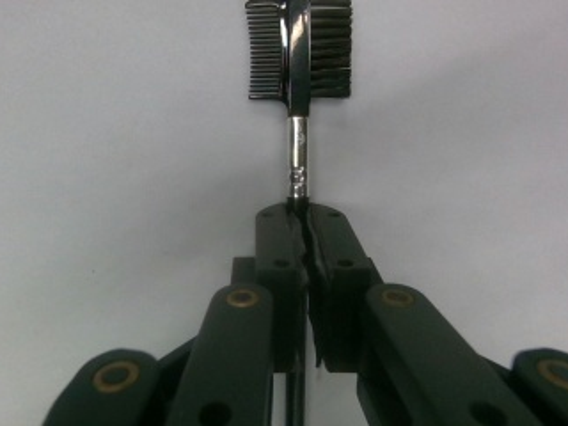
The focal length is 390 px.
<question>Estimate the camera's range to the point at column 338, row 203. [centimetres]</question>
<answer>10.6 cm</answer>
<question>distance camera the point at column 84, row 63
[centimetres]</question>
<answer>9.3 cm</answer>
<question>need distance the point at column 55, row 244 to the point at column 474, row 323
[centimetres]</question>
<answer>12.3 cm</answer>
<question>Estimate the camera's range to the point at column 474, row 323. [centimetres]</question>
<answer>11.8 cm</answer>
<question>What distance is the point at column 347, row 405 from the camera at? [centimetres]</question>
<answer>11.1 cm</answer>
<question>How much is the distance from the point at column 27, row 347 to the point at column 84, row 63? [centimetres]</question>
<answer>8.2 cm</answer>
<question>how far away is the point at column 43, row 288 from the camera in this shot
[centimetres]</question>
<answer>10.4 cm</answer>
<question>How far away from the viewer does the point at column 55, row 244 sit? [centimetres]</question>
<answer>10.1 cm</answer>
